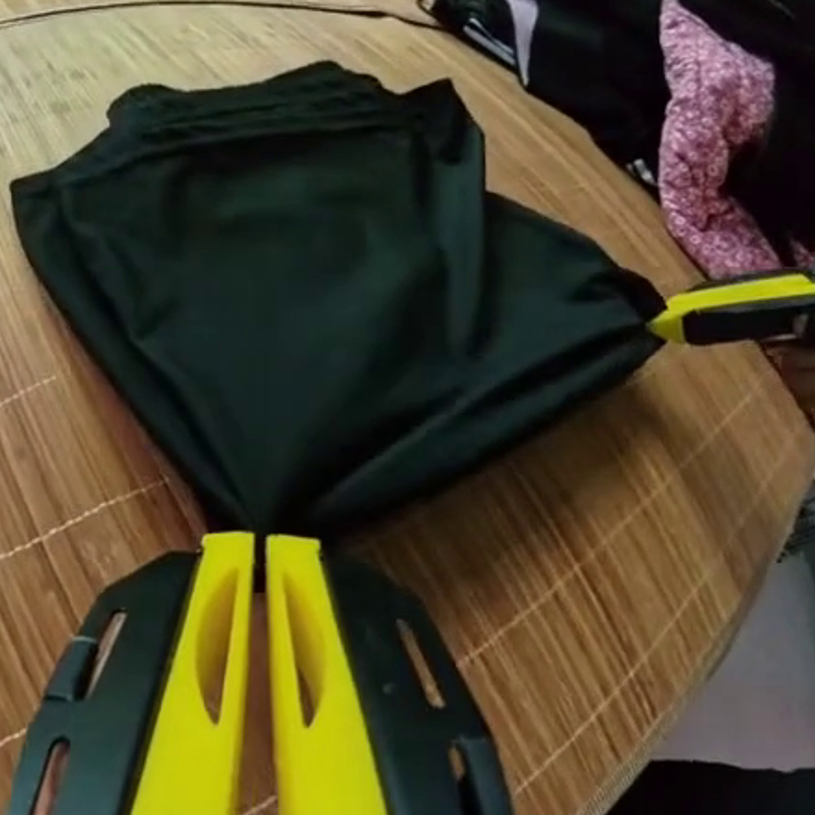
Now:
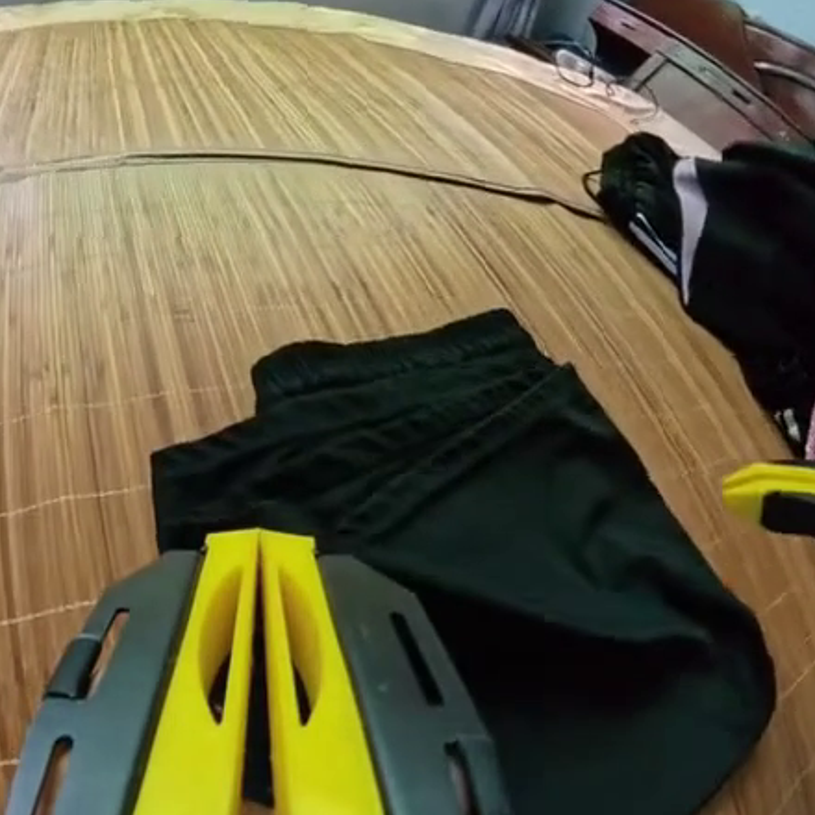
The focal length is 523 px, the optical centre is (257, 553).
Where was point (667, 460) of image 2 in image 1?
[516, 181]
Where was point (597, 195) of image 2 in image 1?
[430, 9]
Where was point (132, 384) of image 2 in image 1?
[29, 157]
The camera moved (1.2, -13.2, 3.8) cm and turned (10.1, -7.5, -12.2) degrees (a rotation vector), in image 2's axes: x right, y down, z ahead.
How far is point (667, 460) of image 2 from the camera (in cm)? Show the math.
In image 1: (516, 181)
Lens distortion: too large to triangulate
Depth by eye: about 33.7 cm
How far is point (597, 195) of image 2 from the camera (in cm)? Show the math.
In image 1: (430, 9)
Lens distortion: too large to triangulate
Depth by eye: about 51.2 cm
